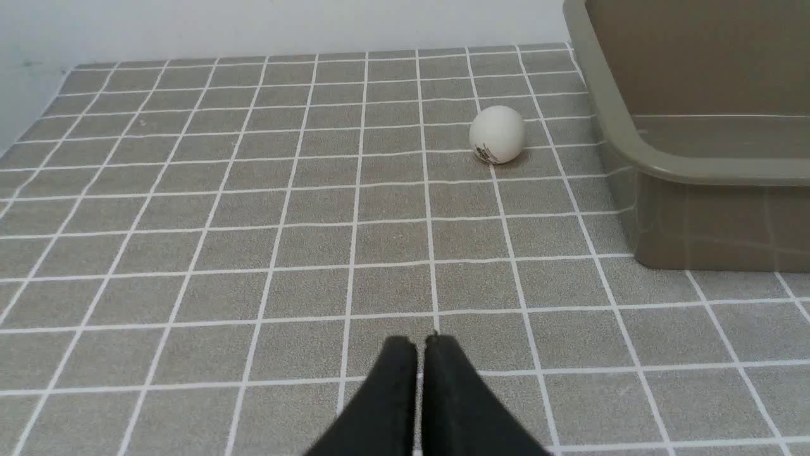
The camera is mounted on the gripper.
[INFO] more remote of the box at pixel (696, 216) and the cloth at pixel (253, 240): cloth
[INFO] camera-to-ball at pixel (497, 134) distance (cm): 40
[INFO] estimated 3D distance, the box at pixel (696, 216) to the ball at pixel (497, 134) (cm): 15
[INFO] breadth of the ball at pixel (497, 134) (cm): 4
